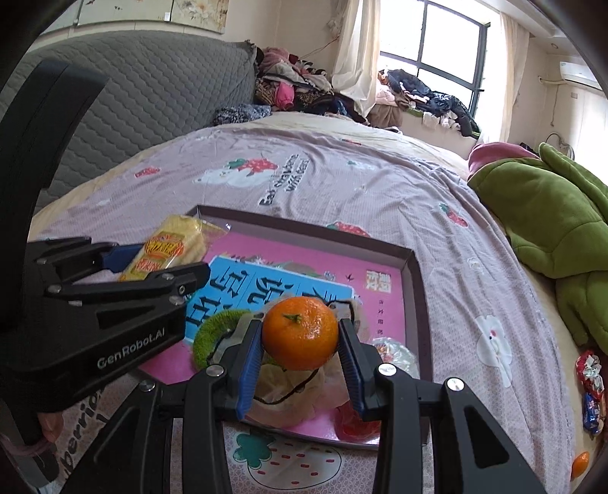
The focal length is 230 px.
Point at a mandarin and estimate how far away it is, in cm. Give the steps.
Pixel: (300, 326)
Edges: (262, 333), (338, 333)
Size in pixels = 338 - 262 = 76 px
True size ~ 3.5 cm
Distance from the camera = focal length * true size / size in pixels = 230 * 3.5 / 76 = 10.6 cm
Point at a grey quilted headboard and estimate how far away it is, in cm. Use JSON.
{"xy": [180, 91], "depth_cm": 71.2}
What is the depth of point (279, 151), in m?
0.560
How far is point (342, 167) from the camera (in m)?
0.506
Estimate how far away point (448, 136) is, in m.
1.936
